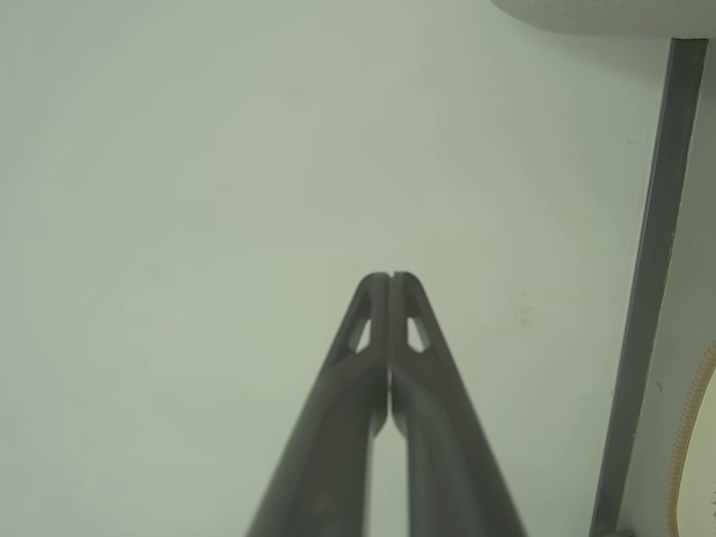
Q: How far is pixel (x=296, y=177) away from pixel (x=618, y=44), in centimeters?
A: 40
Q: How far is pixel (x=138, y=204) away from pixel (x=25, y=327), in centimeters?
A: 21
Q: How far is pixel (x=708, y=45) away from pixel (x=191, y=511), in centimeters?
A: 94
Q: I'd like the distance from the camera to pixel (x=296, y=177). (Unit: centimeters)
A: 59
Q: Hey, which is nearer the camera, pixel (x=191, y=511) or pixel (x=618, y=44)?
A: pixel (x=618, y=44)
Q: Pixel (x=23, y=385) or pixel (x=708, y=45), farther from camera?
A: pixel (x=23, y=385)
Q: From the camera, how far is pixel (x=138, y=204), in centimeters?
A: 59
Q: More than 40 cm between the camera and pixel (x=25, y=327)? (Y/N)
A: Y.
